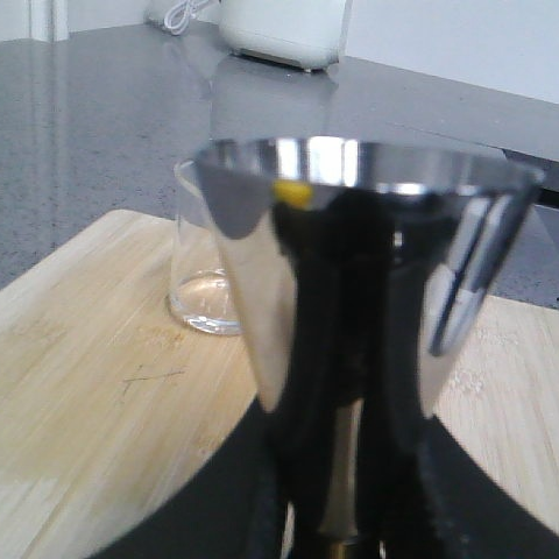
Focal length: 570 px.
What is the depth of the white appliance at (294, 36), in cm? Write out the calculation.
Real size ~ 21.0 cm
Edge pixels: (220, 36), (345, 36)
Size in the image = 345 - 220 = 125 px
Depth = focal length * real size / size in the image = 570 * 21.0 / 125 = 95.8 cm
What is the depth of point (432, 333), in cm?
7.9
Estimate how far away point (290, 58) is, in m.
0.96
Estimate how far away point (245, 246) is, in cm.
6.9
